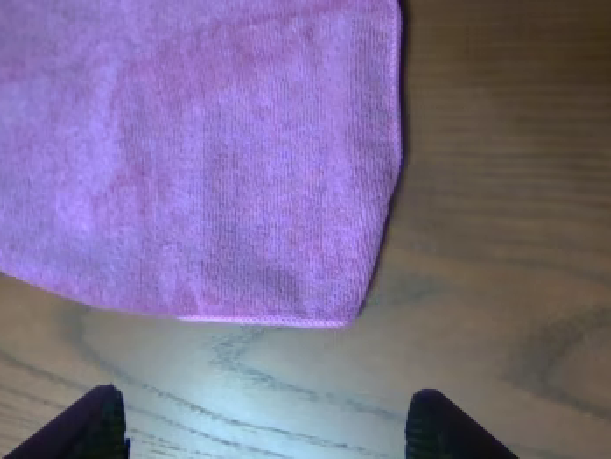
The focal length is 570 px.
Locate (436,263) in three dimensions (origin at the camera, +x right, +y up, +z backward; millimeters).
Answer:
(59, -15, -263)

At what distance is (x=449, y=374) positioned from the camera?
260mm

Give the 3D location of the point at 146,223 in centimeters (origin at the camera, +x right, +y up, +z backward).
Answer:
(-8.4, 0.3, -29.5)

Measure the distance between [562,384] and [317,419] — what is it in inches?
4.29

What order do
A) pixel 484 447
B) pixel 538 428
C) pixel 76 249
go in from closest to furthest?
1. pixel 484 447
2. pixel 538 428
3. pixel 76 249

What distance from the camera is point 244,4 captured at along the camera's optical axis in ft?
0.931

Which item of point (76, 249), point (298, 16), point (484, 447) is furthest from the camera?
point (76, 249)

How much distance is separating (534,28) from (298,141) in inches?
4.55

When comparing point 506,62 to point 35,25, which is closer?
point 506,62

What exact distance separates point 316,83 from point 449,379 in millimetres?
151

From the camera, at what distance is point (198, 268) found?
0.928 ft

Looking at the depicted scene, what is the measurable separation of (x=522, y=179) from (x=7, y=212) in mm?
273

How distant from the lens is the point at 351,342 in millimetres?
271

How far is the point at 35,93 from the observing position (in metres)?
0.316

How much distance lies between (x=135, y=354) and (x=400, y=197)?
0.528 feet

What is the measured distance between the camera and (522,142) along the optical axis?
25.5 cm

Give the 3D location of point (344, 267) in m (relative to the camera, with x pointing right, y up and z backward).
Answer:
(0.017, -0.017, -0.267)

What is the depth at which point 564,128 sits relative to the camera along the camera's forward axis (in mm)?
251

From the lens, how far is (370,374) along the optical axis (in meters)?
0.269

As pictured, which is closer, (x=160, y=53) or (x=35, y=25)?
(x=160, y=53)

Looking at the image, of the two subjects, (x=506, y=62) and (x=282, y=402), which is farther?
(x=282, y=402)

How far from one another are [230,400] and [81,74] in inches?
7.69

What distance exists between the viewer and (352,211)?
26.5 cm
